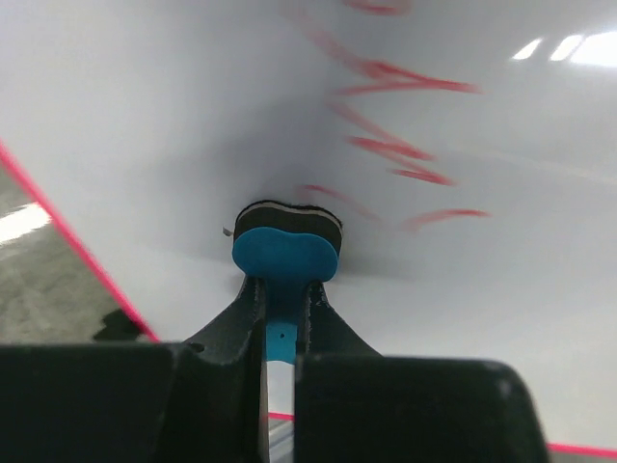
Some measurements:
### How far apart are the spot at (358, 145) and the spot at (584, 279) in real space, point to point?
3.6 inches.

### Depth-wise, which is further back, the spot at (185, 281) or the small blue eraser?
The spot at (185, 281).

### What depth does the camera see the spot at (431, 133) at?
4.4 inches.

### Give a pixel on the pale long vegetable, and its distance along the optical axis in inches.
Not in the image.

